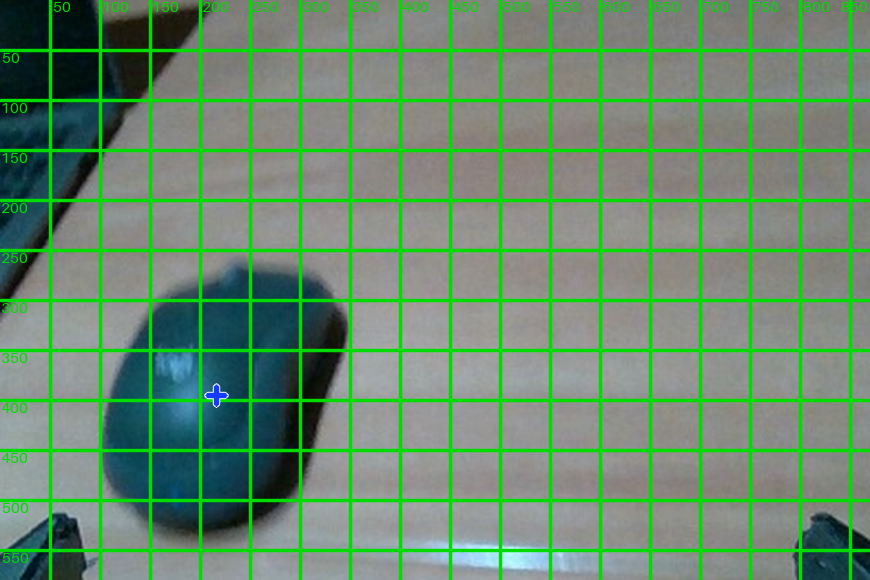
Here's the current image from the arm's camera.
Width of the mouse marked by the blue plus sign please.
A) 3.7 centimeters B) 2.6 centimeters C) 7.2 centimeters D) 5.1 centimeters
D)
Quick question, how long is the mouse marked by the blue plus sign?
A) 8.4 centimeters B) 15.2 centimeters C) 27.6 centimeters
A)
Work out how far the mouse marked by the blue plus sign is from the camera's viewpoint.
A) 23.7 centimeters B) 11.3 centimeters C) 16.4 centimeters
A)
